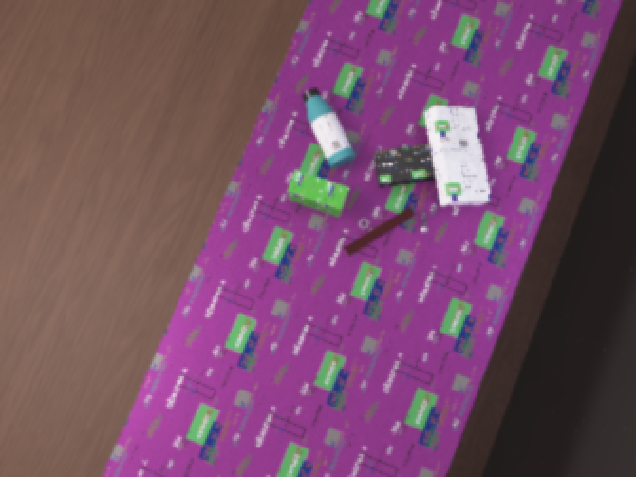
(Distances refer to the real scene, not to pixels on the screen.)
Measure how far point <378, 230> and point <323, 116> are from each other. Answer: roughly 8.4 inches
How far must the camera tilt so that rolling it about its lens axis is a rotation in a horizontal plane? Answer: roughly 10°
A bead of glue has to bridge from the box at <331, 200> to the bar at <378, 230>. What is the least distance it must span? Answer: roughly 1.9 inches
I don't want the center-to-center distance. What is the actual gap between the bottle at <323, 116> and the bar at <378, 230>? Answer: roughly 4.7 inches
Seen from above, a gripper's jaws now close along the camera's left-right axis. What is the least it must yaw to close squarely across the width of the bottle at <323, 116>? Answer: roughly 27°
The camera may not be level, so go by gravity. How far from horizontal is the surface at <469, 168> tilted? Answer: roughly 28°
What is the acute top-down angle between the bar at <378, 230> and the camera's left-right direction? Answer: roughly 32°
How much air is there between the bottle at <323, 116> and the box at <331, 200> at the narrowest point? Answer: roughly 1.3 inches
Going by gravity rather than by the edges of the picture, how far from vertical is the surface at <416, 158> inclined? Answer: roughly 90°
